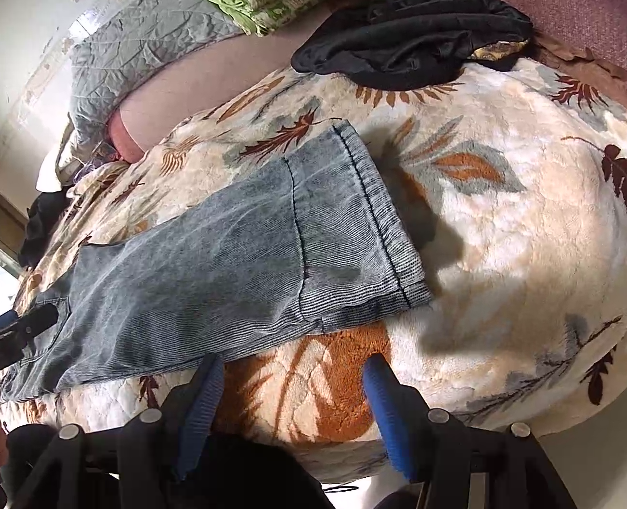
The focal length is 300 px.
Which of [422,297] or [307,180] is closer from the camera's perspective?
[422,297]

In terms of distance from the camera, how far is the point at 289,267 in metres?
0.18

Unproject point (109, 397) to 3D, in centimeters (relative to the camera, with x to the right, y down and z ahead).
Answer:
(-18.5, 12.7, 19.8)

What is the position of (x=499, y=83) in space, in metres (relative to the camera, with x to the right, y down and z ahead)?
(0.207, -0.193, 0.239)

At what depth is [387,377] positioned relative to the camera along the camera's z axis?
95mm

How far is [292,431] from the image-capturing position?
0.15 meters

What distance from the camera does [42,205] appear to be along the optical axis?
69.2 centimetres

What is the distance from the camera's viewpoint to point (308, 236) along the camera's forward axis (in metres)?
0.19

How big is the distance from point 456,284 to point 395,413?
0.300 feet

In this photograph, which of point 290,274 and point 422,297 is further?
point 290,274

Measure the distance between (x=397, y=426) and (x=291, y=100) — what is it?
44.1 centimetres

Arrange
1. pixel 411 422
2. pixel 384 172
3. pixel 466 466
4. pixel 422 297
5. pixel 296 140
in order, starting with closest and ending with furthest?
pixel 466 466, pixel 411 422, pixel 422 297, pixel 384 172, pixel 296 140

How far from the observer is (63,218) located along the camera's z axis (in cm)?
72.9

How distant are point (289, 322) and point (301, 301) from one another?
0.49 inches

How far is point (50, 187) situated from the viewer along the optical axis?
0.70m

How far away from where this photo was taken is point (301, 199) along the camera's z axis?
21.1cm

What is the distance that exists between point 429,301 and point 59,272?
0.66 meters

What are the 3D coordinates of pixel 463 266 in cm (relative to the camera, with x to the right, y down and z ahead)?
(8.3, 0.5, 14.8)

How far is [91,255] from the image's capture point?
1.089 feet

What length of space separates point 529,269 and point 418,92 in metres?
0.24

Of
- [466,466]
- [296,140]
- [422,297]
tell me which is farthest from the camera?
[296,140]

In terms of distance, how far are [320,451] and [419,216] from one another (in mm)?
168

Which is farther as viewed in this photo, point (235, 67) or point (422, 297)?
point (235, 67)
